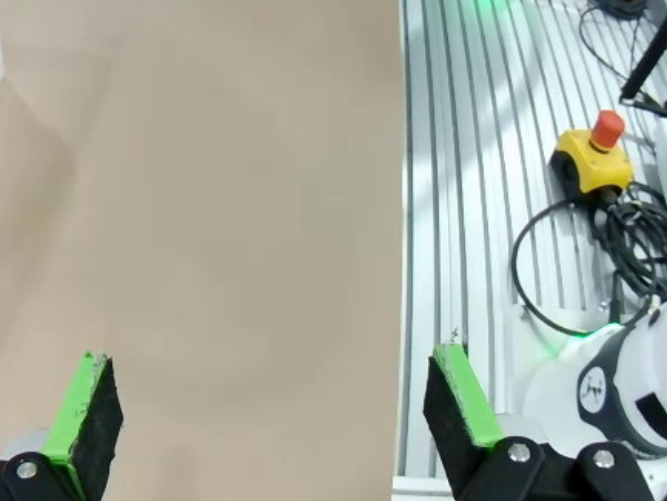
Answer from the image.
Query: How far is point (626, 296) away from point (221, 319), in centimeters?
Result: Best guess: 46.0 centimeters.
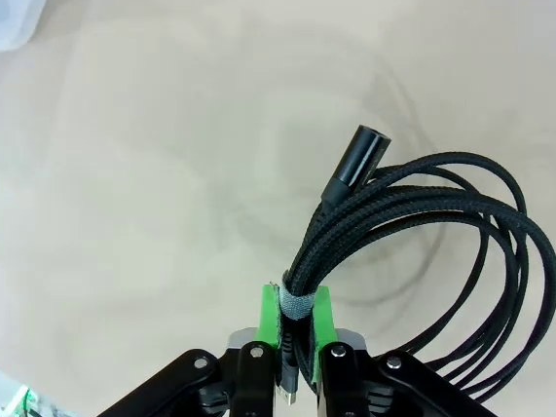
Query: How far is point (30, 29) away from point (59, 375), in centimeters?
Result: Best guess: 32.0 centimeters.
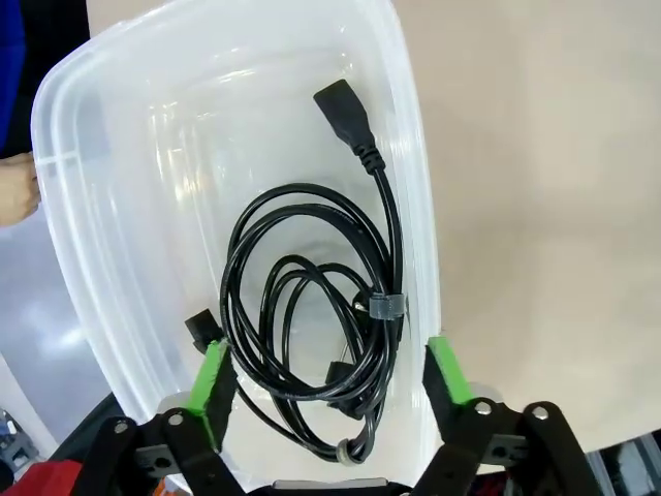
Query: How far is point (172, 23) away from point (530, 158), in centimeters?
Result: Best guess: 23.6 centimeters.
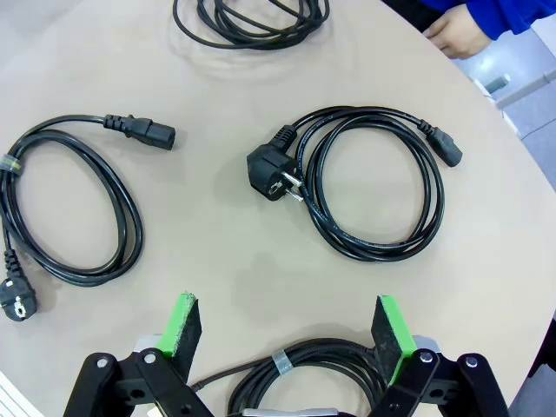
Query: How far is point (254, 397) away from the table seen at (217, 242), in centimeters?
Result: Best guess: 12.9 centimeters.
